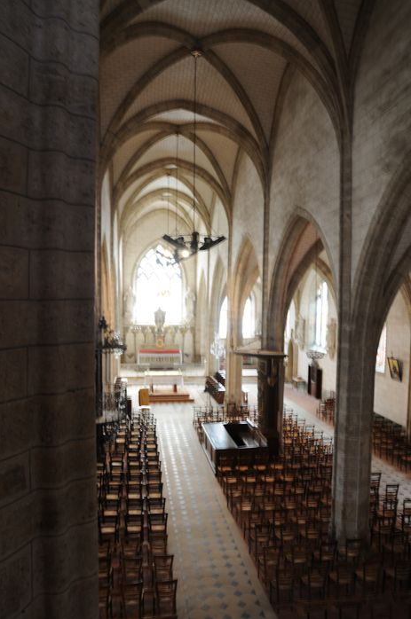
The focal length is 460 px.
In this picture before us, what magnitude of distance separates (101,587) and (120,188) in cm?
1953

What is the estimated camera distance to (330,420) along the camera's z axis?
23553 millimetres

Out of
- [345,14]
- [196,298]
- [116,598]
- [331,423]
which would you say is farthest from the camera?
[196,298]

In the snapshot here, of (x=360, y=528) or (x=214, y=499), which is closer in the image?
(x=360, y=528)

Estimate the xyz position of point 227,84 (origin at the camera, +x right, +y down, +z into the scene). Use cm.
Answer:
(80, -811, 1642)

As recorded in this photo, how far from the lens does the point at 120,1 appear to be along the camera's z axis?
10819 mm

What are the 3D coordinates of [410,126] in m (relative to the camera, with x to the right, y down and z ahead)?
(3.91, -3.50, 8.69)

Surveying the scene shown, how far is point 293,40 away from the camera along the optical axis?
40.7 feet

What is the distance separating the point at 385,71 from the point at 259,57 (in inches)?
260

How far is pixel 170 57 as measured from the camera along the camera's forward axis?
48.2 ft

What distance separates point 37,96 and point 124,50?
41.1ft

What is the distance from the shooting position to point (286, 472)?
14932mm

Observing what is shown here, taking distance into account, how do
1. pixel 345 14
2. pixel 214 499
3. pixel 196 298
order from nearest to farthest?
1. pixel 345 14
2. pixel 214 499
3. pixel 196 298

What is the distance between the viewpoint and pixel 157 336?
39184mm

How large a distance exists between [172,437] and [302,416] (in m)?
8.23

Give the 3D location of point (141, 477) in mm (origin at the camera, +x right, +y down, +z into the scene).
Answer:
(-1912, 5032, 13623)

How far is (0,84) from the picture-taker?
298cm

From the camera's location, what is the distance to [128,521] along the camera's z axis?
1091cm

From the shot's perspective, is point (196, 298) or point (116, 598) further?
point (196, 298)

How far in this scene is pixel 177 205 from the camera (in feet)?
120

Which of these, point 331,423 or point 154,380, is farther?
point 154,380

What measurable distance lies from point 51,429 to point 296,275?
1673cm

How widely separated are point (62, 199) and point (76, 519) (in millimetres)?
2397
